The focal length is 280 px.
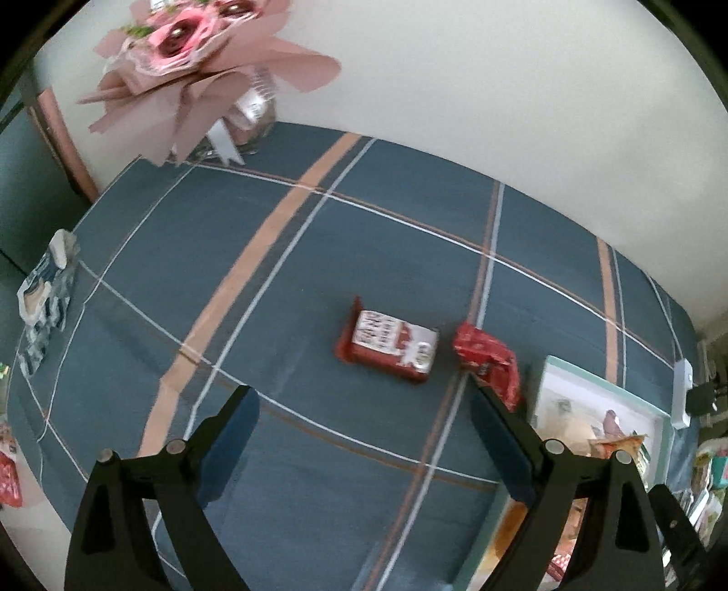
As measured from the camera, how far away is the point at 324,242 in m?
0.27

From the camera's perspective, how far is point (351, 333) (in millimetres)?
218

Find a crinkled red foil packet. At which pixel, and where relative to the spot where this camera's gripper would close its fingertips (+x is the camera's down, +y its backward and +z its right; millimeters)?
(489, 362), offset (1, -56, 94)

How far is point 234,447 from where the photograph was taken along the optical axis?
3.06 inches

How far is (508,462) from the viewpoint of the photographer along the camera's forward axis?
0.230 feet

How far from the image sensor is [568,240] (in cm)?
30.9

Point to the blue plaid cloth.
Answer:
[291,282]

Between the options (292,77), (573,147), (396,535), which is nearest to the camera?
(396,535)

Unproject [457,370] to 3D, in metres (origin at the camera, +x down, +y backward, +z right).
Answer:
(0.050, -0.228, 0.082)

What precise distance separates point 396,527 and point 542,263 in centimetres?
32.0

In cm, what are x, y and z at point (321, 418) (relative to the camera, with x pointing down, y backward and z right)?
(8.3, -20.6, -3.2)

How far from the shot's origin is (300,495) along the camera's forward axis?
179mm

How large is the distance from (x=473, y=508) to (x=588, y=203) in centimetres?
42.9

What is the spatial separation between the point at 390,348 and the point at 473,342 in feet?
0.20

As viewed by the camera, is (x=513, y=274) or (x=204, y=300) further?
(x=513, y=274)

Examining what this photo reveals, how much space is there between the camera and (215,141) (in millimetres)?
266

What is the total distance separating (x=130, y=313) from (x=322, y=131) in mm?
367

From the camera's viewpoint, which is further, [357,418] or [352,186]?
[352,186]

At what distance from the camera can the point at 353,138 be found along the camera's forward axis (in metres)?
0.36
